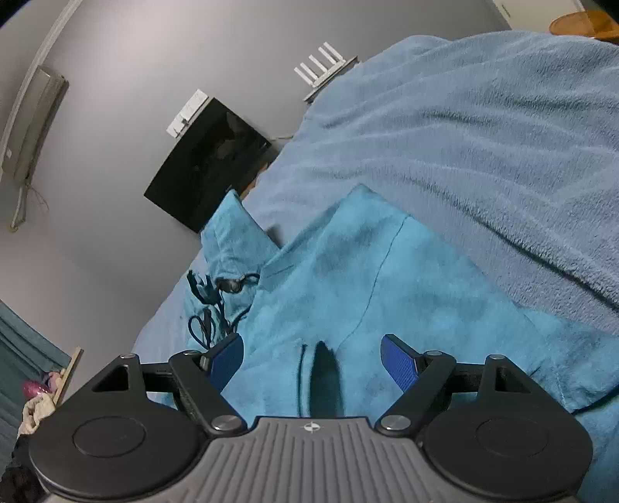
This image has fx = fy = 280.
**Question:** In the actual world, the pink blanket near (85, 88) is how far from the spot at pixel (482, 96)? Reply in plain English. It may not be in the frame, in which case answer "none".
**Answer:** none

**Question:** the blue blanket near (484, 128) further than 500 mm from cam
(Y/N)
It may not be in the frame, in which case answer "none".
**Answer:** N

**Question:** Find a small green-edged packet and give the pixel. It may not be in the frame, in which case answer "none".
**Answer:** none

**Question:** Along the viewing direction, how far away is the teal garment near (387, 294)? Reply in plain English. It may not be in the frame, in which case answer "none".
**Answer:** Close to 257 mm.

